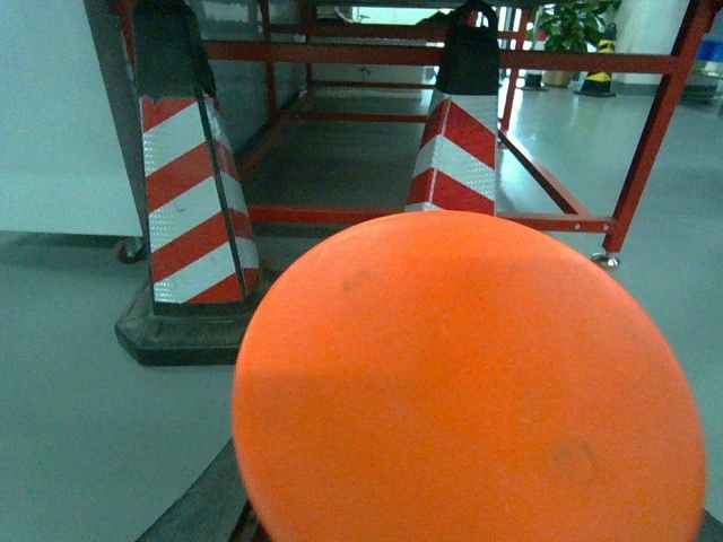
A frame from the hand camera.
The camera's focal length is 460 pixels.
Find the distance between the surface at (191,496) and the camera. Give it in inches. Leave out the unit.
Answer:
3.2
How much distance separates the camera from the surface at (201,147), in inches? Leave out the unit.
Answer:
31.7
Tell me the distance from the viewpoint to the surface at (235,218). Give it in inches. Leave out the unit.
Answer:
35.7
What is the distance between the camera and the surface at (232,244), in inches? Leave out the unit.
Answer:
35.1
Give me the direct distance from the surface at (191,496) to the surface at (577,486). Give it in inches. Leave out the unit.
Answer:
2.6
Estimate the camera's range to the surface at (193,107). Give it in inches. Leave out the unit.
Answer:
30.6
How much depth separates the surface at (577,486) from the surface at (452,78), in inches? Leave out the unit.
Answer:
29.4
Give an estimate of the distance between the surface at (232,244) and the surface at (193,107). Give it in inches. Leave out the unit.
Answer:
10.0
